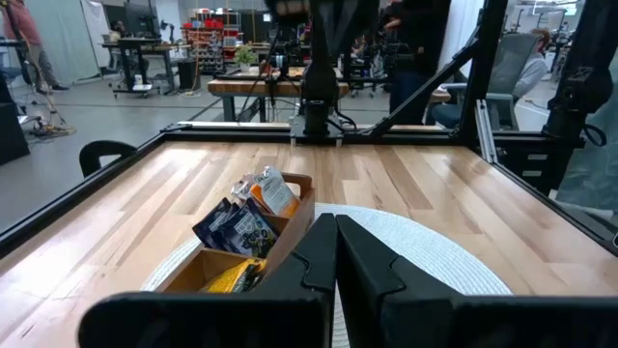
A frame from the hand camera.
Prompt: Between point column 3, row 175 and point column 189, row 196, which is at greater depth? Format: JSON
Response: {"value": "point column 3, row 175"}

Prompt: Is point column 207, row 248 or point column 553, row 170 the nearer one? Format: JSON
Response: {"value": "point column 207, row 248"}

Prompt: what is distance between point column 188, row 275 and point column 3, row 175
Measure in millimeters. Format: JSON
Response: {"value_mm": 3319}

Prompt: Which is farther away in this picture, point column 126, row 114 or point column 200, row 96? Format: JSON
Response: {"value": "point column 200, row 96"}

